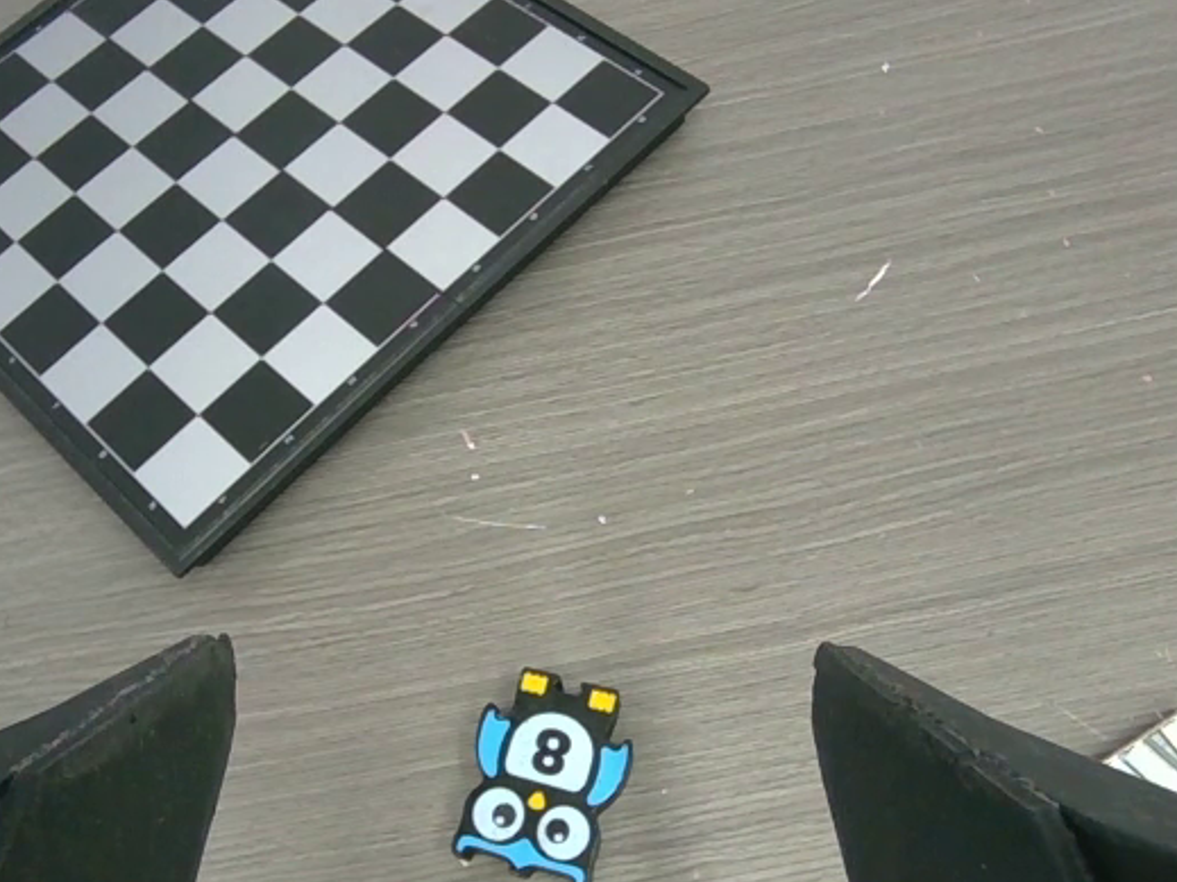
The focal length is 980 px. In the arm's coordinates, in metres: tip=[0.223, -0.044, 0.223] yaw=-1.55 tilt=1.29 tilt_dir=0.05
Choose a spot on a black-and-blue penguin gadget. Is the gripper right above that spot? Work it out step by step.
Black-and-blue penguin gadget: at (545, 783)
Where the gripper would land: (587, 831)
Offset right in the picture ~ -0.015 m
Offset up in the picture ~ 0.016 m
Picture right, in the arm's axes = (cos(yaw), sin(yaw)) = (cos(-1.55), sin(-1.55)) = (0.021, -1.000)
Picture up, in the arm's axes = (-sin(yaw), cos(yaw)) = (1.000, 0.021)
Move = offset right * picture right + offset up * picture up = -0.015 * (0.021, -1.000) + 0.016 * (1.000, 0.021) = (0.016, 0.015) m
Target = tip + move = (0.223, -0.044) + (0.016, 0.015) = (0.239, -0.029) m
Length of the move = sqrt(0.016**2 + 0.015**2) = 0.022 m
Lined up (within 0.02 m)? 0.022 >= 0.02, so no
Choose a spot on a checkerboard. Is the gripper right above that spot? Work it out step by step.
Checkerboard: at (255, 218)
Where the gripper would land: (587, 831)
Offset right in the picture ~ -0.143 m
Offset up in the picture ~ 0.265 m
Picture right, in the arm's axes = (cos(yaw), sin(yaw)) = (cos(-1.55), sin(-1.55)) = (0.021, -1.000)
Picture up, in the arm's axes = (-sin(yaw), cos(yaw)) = (1.000, 0.021)
Move = offset right * picture right + offset up * picture up = -0.143 * (0.021, -1.000) + 0.265 * (1.000, 0.021) = (0.262, 0.149) m
Target = tip + move = (0.223, -0.044) + (0.262, 0.149) = (0.485, 0.105) m
Length of the move = sqrt(0.262**2 + 0.149**2) = 0.301 m
Lined up (within 0.02 m)? 0.301 >= 0.02, so no
